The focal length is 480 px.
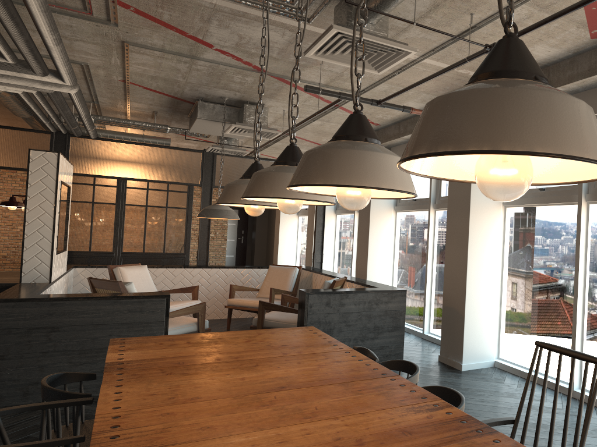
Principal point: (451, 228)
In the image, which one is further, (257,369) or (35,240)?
(35,240)

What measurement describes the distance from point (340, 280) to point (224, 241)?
330 inches

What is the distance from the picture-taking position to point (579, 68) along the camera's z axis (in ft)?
13.9

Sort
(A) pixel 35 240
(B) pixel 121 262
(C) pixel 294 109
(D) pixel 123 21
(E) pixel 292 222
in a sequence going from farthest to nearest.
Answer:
1. (E) pixel 292 222
2. (B) pixel 121 262
3. (C) pixel 294 109
4. (A) pixel 35 240
5. (D) pixel 123 21

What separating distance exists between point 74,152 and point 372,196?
7889mm

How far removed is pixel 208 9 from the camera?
370cm

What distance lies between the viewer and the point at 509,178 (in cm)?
77

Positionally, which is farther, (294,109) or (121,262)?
(121,262)

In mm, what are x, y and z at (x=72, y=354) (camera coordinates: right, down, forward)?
(-3060, 1016, 3912)

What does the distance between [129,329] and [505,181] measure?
4.48 meters

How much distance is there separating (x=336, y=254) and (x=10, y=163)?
5298 millimetres

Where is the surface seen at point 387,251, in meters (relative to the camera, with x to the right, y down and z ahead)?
(-1.04, 0.38, 7.87)

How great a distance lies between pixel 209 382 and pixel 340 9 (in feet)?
8.37

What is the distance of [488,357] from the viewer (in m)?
5.49

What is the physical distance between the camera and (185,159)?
26.4ft

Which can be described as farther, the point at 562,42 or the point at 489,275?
the point at 489,275

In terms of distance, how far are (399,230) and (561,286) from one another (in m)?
3.65

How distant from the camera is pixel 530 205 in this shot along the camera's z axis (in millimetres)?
5305

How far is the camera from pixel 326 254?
10167 millimetres

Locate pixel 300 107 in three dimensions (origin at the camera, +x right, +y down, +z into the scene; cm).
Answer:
(-204, -162, 652)

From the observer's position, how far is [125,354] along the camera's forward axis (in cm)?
241

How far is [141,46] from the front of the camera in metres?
4.52

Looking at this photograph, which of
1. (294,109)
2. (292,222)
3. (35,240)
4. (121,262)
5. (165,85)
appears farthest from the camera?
(292,222)
